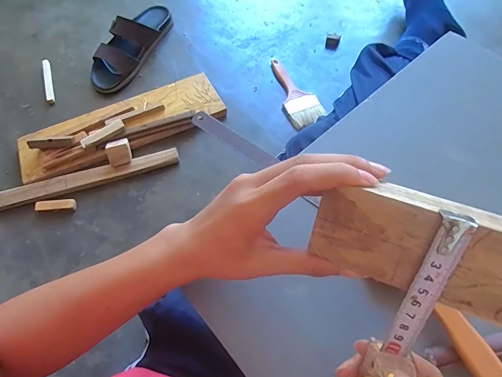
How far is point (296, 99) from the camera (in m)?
0.726
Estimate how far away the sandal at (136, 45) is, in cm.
81.9
